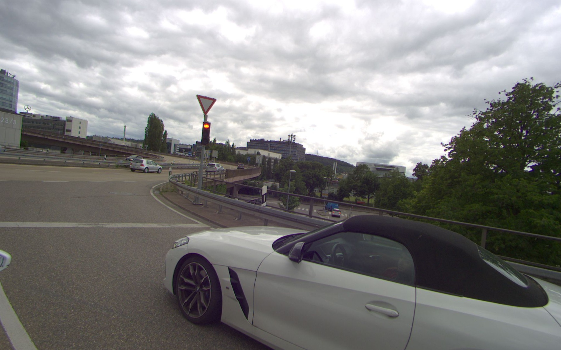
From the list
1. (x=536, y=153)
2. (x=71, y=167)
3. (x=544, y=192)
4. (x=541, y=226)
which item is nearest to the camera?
(x=541, y=226)

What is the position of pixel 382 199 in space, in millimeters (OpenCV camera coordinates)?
(21433, 3481, 61204)

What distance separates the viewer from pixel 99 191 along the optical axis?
505 inches

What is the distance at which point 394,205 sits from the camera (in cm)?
5197

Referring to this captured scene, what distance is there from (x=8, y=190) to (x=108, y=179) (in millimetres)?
10125

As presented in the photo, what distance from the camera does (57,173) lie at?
785 inches

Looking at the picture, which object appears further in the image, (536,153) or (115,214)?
(536,153)

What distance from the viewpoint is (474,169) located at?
16.5m

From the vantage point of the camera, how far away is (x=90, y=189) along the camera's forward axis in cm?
1328

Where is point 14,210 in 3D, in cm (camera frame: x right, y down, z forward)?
(-632, 63, 683)

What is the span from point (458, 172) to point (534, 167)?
133 inches

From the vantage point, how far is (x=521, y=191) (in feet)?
41.3

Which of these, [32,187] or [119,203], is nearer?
[119,203]

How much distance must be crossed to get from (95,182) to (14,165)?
993cm

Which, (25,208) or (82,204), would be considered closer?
(25,208)

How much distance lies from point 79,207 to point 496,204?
17.3 meters

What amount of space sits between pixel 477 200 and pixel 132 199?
1611 cm

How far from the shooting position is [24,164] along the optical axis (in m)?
22.4

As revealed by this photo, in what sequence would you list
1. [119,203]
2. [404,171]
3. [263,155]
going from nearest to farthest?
[119,203], [404,171], [263,155]

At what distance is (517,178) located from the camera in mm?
14698

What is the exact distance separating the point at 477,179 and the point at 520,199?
1996mm

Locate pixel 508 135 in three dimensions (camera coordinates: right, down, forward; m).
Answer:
(11.22, -2.25, 14.28)

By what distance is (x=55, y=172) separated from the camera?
19849mm
